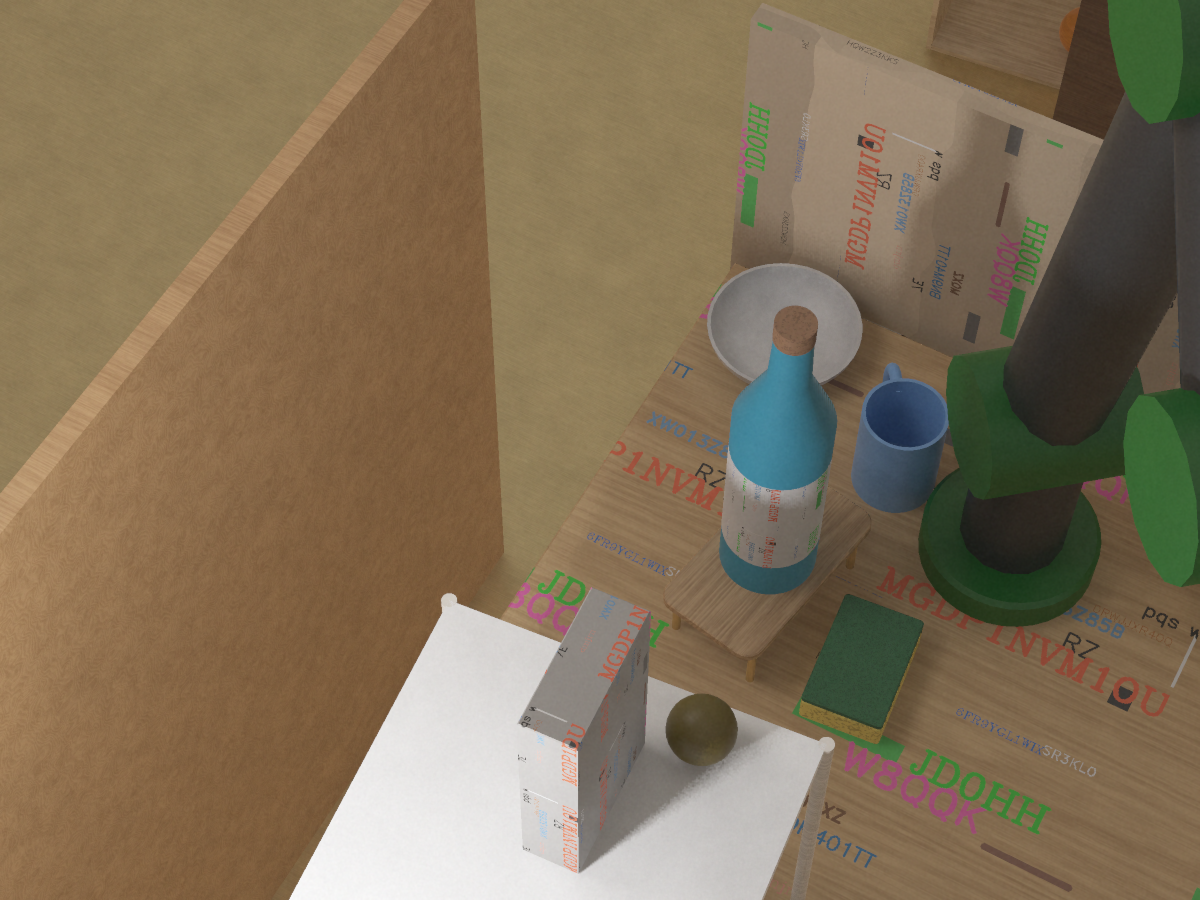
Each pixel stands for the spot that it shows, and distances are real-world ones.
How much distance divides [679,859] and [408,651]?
1164 millimetres

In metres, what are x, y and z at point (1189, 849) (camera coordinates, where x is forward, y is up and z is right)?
(1.817, -0.300, 0.443)

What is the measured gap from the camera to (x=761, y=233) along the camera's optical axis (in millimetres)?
2094

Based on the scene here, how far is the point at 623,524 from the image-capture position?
1972 mm

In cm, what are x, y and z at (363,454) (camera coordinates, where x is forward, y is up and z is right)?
(225.6, -0.4, -22.0)

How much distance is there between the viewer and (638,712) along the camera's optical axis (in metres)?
1.48

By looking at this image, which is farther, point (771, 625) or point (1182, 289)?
point (771, 625)

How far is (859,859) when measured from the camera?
1.81m

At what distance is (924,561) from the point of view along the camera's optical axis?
1.94 meters

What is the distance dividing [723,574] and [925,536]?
0.17 m

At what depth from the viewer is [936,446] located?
191.4 centimetres

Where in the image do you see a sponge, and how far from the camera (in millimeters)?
(861,668), 1865 millimeters

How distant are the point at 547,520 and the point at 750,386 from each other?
3.692ft

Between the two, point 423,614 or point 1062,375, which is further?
point 423,614

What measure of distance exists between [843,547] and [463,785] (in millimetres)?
479

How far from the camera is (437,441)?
2428mm

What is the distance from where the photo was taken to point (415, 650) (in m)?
2.65

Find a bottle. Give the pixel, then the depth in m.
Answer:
[778,465], 1.715 m

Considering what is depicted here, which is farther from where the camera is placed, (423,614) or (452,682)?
(423,614)
